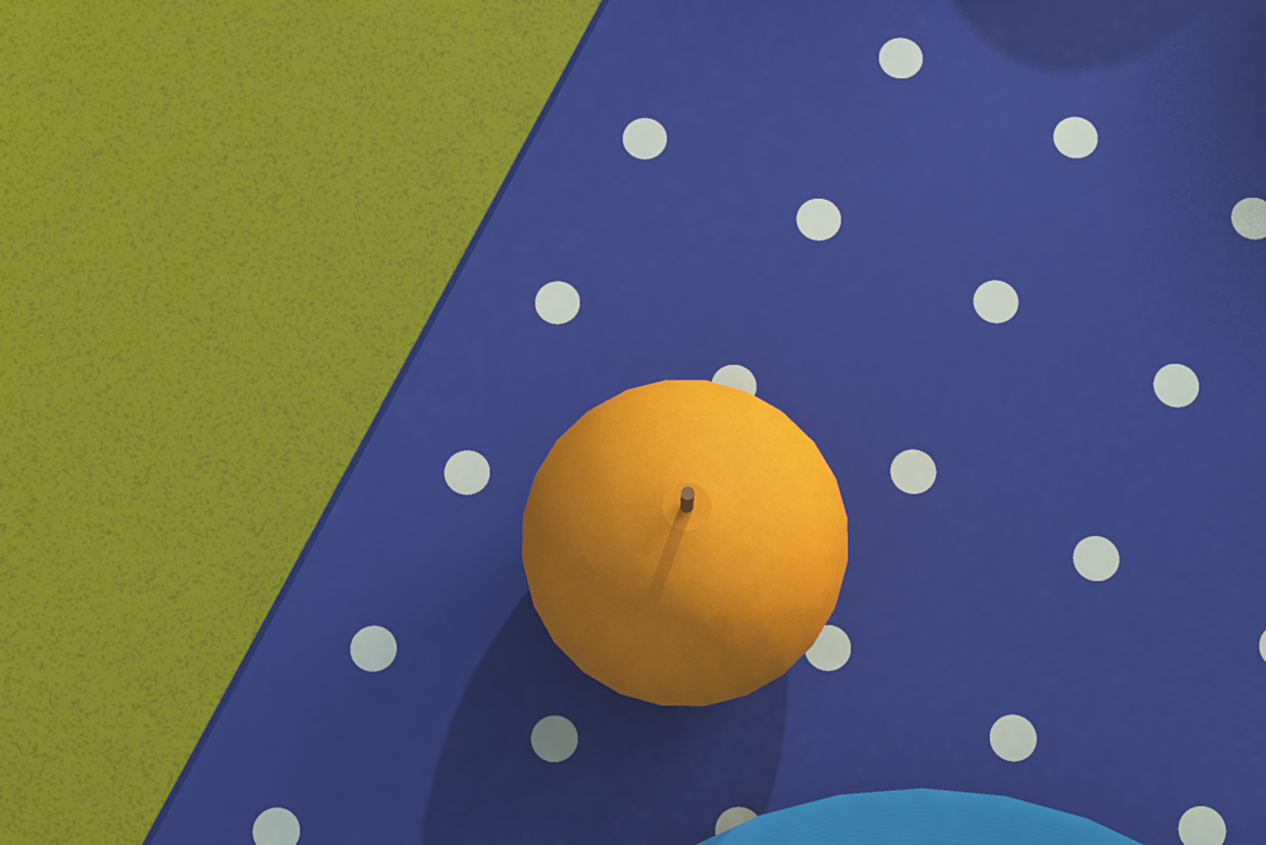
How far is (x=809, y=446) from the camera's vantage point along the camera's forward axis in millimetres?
514

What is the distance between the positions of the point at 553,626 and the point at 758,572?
43 millimetres

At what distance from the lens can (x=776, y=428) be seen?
0.508 meters

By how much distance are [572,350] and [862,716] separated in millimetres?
98

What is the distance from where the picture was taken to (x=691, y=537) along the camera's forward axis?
493 mm

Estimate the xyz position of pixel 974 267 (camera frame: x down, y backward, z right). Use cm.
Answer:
(-3.3, -56.9, 7.3)

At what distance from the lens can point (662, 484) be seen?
49.6 centimetres

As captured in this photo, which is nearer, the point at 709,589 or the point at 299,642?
the point at 709,589

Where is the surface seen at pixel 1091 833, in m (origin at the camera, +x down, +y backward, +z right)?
(0.080, -0.519, 0.089)

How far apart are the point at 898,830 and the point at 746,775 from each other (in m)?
0.036

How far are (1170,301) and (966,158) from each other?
53 millimetres

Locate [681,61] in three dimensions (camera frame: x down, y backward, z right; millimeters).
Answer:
(-79, -582, 11)

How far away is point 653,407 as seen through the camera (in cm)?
50.7

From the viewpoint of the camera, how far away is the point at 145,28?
4.988 ft

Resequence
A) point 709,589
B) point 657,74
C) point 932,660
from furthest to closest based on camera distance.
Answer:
point 657,74 → point 932,660 → point 709,589

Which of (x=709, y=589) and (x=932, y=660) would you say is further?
(x=932, y=660)

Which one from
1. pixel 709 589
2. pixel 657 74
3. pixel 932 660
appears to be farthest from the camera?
pixel 657 74

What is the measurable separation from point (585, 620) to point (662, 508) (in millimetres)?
27

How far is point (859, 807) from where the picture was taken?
52.1cm

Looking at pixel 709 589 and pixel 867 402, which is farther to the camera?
pixel 867 402

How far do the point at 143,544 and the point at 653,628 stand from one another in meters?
0.981

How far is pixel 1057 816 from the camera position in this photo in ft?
1.706

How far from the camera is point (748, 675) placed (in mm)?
506
